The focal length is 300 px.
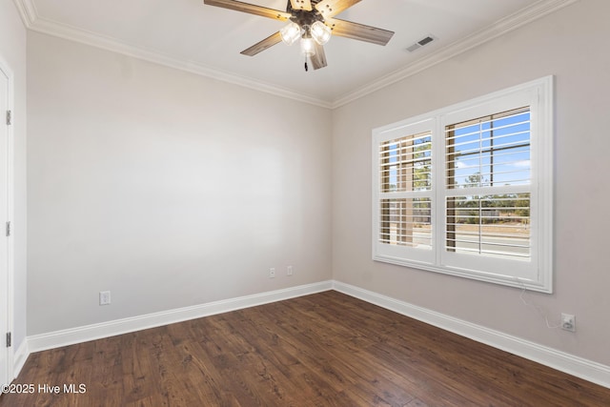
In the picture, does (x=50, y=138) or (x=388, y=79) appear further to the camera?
(x=388, y=79)

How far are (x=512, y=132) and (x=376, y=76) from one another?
174cm

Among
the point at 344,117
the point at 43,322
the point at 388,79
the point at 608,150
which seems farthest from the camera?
the point at 344,117

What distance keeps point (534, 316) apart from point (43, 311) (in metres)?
4.20

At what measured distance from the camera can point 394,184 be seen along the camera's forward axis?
12.3 ft

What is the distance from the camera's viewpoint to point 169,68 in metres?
3.31

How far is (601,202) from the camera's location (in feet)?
7.19

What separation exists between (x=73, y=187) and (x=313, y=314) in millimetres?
2776

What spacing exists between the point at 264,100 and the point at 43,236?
2777 mm

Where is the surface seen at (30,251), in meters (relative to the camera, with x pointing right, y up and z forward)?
(-2.37, -0.41, 2.62)

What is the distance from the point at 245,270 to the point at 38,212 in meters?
2.12

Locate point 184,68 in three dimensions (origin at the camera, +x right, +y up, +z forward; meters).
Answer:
(-1.34, 1.51, 3.39)

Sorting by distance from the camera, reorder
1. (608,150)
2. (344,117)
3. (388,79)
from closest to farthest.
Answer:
(608,150) < (388,79) < (344,117)

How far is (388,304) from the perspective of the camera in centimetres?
375

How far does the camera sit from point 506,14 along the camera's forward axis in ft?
8.44

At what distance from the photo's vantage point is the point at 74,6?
2.48m

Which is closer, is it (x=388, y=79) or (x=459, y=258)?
(x=459, y=258)

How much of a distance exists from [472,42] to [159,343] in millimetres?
4078

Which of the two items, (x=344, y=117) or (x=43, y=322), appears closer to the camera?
(x=43, y=322)

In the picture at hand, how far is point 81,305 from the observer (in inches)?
112

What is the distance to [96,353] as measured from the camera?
2627 mm

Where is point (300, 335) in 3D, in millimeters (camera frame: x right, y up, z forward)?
(-42, -1301, 2988)

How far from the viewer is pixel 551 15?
2420mm
